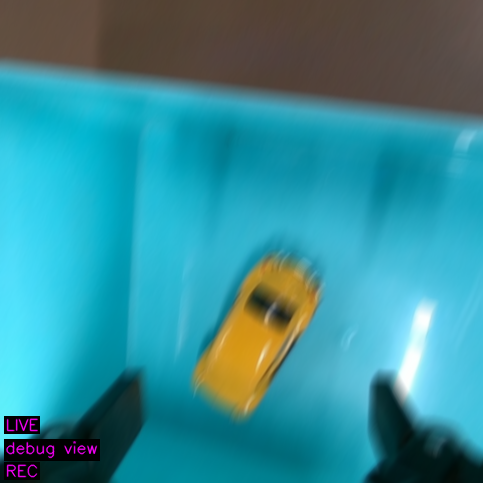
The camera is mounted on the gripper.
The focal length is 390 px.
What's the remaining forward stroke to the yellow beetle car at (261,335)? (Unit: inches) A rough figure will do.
2 in.
